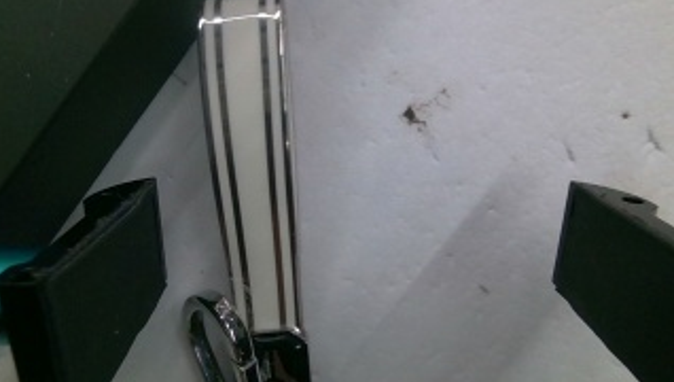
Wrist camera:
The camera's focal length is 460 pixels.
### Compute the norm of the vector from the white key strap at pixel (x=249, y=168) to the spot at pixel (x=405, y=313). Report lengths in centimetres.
5.0 centimeters

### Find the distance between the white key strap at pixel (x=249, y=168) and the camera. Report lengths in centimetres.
9.9 centimeters

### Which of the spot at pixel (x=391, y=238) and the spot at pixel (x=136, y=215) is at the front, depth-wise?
the spot at pixel (x=136, y=215)

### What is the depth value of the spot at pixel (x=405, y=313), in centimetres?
11.1 centimeters

